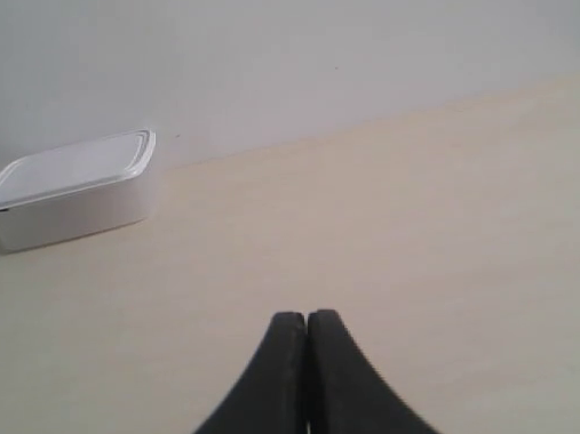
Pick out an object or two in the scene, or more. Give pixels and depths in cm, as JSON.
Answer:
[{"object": "white container", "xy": [73, 186], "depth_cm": 58.7}, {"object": "wall", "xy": [299, 37], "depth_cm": 63.7}]

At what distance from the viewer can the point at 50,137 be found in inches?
26.98

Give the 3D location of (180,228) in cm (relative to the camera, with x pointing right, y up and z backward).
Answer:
(-11.1, -1.2, -57.4)

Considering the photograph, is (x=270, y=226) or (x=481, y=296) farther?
(x=270, y=226)

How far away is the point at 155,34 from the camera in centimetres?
62.7

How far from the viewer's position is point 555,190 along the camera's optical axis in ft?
1.573

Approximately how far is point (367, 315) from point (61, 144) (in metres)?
0.470

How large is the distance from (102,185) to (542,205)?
0.420m

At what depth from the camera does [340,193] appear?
1.836 ft

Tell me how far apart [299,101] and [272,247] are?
24.3 cm

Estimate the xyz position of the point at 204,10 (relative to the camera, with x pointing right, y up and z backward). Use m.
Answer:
(-0.095, 0.228, -0.617)

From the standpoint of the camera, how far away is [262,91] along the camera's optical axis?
0.669 m

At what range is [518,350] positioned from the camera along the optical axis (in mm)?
347

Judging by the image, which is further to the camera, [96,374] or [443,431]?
[96,374]

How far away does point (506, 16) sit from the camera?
64.0 cm

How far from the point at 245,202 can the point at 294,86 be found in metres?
0.169

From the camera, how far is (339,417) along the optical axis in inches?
3.10

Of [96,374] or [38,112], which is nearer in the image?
[96,374]
